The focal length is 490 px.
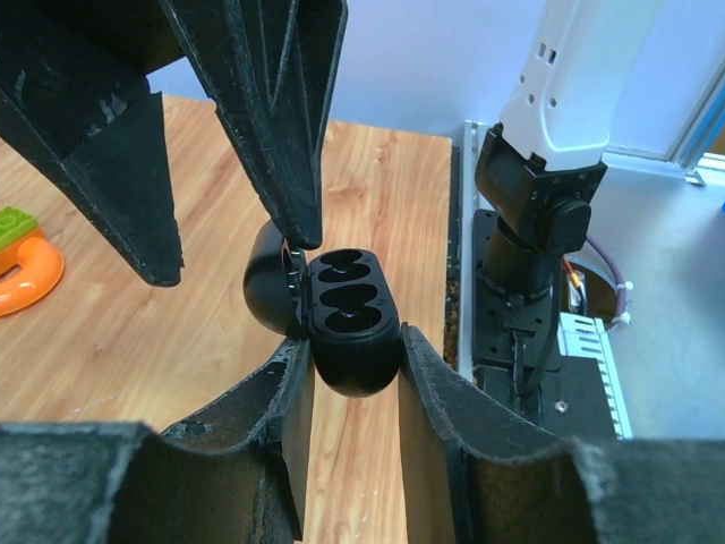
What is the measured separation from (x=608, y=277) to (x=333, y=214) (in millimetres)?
281

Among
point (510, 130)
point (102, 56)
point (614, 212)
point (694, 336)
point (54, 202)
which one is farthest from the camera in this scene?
point (614, 212)

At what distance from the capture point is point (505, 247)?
40.9 cm

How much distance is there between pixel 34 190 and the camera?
496 millimetres

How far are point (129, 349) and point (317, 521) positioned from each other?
19.2cm

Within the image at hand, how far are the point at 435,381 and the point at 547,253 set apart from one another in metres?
0.30

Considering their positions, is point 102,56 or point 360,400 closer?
point 102,56

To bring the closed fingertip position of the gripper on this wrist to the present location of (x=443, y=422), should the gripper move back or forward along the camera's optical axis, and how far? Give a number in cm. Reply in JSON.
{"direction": "back", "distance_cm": 6.9}

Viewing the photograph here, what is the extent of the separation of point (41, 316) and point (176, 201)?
172 mm

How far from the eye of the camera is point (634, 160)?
646mm

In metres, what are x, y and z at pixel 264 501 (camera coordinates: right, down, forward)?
(-0.013, 0.030, 0.063)

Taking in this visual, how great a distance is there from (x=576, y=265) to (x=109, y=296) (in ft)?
1.43

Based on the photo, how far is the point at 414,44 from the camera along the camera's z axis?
2.049 feet

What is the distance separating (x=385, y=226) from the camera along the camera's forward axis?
0.51 m

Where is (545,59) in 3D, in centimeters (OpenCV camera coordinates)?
(11.4, -13.2, 30.4)

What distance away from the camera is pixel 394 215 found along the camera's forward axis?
52.0cm

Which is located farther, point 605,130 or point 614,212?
point 614,212

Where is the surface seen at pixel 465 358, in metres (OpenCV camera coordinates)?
(0.083, 0.070, 0.396)

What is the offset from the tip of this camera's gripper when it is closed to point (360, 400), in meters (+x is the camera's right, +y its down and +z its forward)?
(0.000, 0.075, 0.208)

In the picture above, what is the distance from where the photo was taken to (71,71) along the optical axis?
0.14 meters

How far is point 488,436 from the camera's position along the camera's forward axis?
0.239ft

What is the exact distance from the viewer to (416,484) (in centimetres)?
10.2

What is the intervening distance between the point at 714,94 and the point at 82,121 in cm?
70.5

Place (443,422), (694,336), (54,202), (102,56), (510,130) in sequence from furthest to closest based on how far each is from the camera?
1. (54,202)
2. (694,336)
3. (510,130)
4. (102,56)
5. (443,422)

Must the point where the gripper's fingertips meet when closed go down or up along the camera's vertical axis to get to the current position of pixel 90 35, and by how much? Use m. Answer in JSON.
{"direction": "up", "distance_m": 0.090}

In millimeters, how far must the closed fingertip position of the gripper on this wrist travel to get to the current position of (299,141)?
59

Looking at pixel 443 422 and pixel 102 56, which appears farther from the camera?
pixel 102 56
